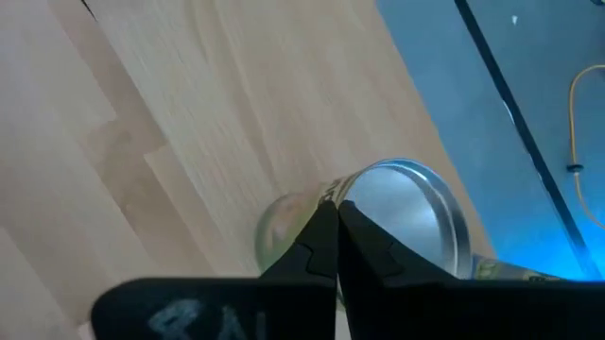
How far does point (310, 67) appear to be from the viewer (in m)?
0.235

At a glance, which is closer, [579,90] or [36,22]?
[36,22]

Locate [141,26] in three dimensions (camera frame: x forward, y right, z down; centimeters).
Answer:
(20.3, -10.7, -9.5)

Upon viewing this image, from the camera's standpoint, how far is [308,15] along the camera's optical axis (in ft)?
0.773

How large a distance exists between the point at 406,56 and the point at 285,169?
137.4cm

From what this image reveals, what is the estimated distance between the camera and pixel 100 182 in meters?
0.321

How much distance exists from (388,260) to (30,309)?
1.271ft

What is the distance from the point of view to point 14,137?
0.990 ft

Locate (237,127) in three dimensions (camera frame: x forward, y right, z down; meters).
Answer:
(0.218, -0.045, -0.029)

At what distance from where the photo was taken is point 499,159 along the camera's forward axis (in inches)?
59.98

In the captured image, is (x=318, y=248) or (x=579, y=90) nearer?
(x=318, y=248)

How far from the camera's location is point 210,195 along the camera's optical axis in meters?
0.211

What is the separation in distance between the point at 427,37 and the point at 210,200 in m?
1.531

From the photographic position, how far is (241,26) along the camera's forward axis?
22.2 centimetres

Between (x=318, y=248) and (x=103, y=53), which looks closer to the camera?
(x=318, y=248)

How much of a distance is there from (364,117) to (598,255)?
2.202m

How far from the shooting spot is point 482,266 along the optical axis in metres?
0.229
